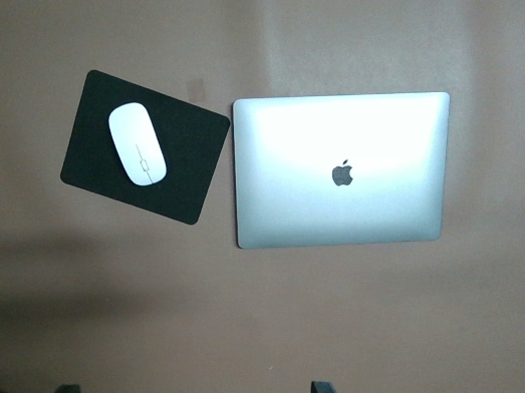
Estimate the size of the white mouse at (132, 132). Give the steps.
Actual size ≈ 10.9 cm
Opposite edges: (123, 105), (150, 183)
Size in the image = sqrt((150 - 123)^2 + (183 - 105)^2) = 83 px
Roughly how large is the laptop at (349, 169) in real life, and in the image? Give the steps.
Actual size ≈ 30.1 cm
Opposite edges: (235, 174), (443, 166)
Size in the image = sqrt((443 - 235)^2 + (174 - 166)^2) = 208 px
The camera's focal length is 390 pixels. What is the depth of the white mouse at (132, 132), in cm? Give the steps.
Depth = focal length * actual size / size in the image = 390 * 10.9 / 83 = 51.2 cm
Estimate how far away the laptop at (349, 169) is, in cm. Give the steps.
Depth = focal length * actual size / size in the image = 390 * 30.1 / 208 = 56.4 cm
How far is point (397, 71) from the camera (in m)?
0.53
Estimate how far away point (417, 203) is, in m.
0.57
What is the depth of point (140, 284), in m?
0.59
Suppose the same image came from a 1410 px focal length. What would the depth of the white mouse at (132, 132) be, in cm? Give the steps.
Depth = focal length * actual size / size in the image = 1410 * 10.9 / 83 = 185.2 cm
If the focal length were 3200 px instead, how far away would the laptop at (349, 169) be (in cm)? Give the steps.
Depth = focal length * actual size / size in the image = 3200 * 30.1 / 208 = 463.1 cm
